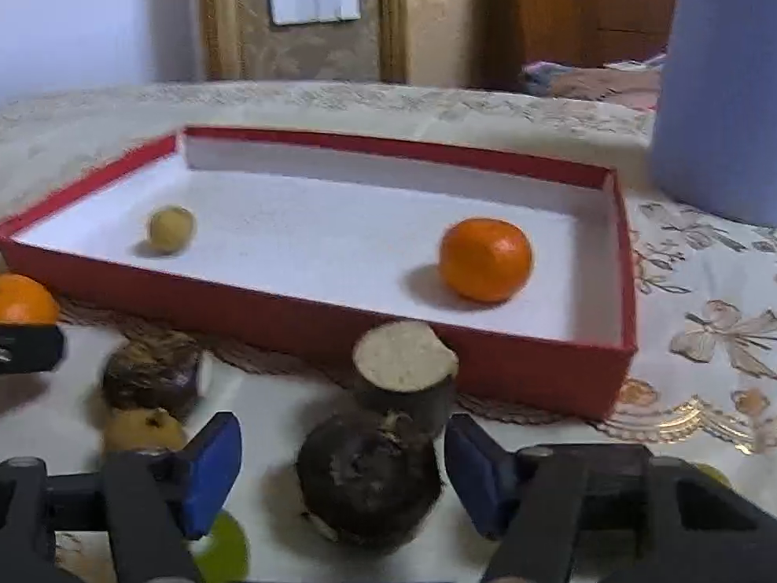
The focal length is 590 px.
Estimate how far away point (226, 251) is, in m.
0.326
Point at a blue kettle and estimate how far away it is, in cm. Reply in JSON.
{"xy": [749, 129], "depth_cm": 32.5}
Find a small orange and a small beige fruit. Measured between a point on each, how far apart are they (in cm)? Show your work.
Small orange: at (486, 256), depth ≈ 25.4 cm
Small beige fruit: at (171, 228), depth ≈ 31.4 cm
Gap across the image ≈ 15.8 cm
Depth gap = 31.4 - 25.4 = 6.0 cm
Straight-line distance = sqrt(gap across the image^2 + depth gap^2) = sqrt(15.8^2 + 6.0^2) = 16.9 cm
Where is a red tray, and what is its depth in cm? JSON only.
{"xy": [316, 239], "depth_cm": 33.0}
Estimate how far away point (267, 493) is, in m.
0.181
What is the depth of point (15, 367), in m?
0.180
